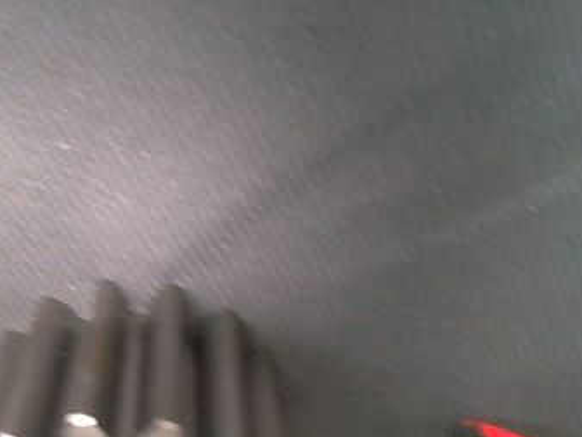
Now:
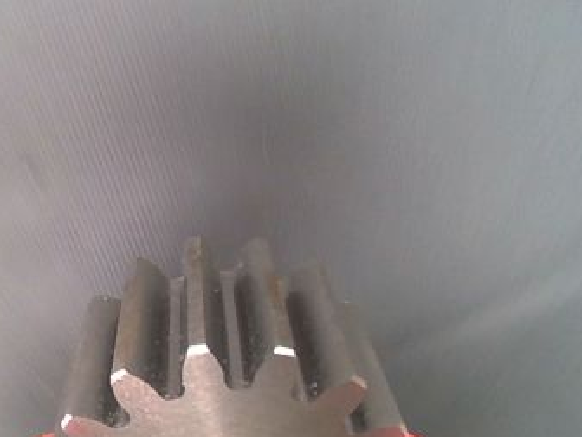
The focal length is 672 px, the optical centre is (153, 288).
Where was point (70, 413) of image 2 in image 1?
moved
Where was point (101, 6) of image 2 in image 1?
out of view
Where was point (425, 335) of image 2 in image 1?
out of view
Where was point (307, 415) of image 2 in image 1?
moved
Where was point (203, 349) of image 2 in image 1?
moved
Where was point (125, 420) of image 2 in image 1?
moved
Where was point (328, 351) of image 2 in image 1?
on the gripper
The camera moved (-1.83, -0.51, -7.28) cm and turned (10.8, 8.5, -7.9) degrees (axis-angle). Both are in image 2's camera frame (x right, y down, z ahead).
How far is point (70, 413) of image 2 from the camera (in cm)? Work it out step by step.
Match in image 1: it moved, so can't triangulate
Depth by eye ~ 7.2 cm
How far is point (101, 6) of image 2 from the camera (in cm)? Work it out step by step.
Match in image 1: out of view, so can't triangulate
Depth by eye ~ 12.0 cm
